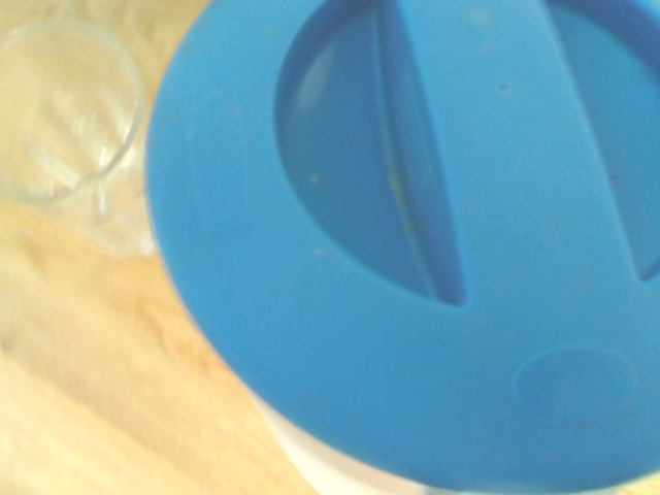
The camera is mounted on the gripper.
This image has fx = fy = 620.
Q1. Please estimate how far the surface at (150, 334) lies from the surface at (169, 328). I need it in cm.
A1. 1.3 centimetres

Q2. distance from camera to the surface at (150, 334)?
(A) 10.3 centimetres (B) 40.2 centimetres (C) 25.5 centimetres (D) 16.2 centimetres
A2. (B) 40.2 centimetres

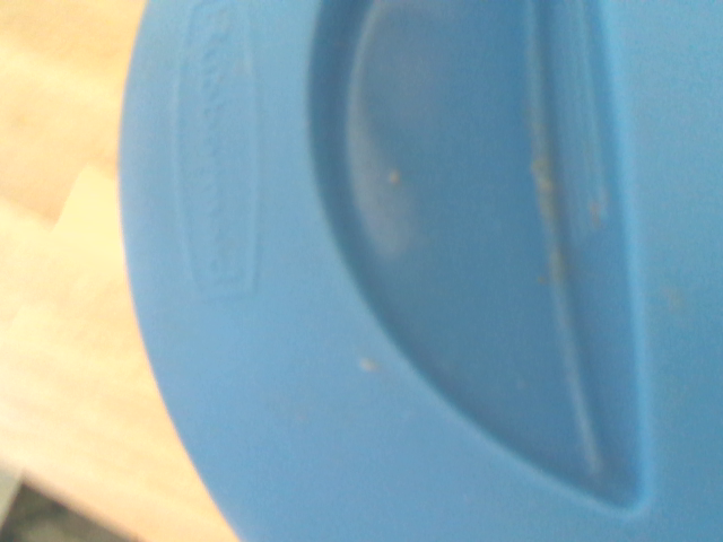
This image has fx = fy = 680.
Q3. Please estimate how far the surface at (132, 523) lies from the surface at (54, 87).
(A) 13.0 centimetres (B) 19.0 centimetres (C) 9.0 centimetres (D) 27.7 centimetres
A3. (D) 27.7 centimetres

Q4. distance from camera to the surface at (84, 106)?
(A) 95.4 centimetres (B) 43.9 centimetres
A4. (B) 43.9 centimetres

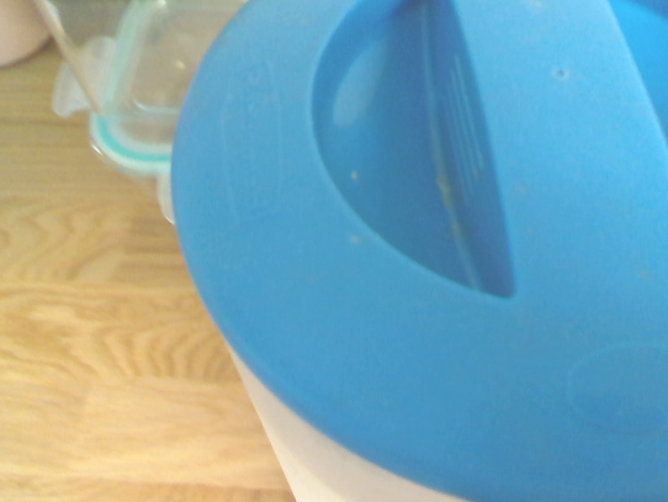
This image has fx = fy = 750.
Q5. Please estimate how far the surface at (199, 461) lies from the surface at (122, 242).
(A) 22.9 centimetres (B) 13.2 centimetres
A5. (B) 13.2 centimetres

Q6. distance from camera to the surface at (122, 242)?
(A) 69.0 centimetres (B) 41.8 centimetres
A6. (B) 41.8 centimetres

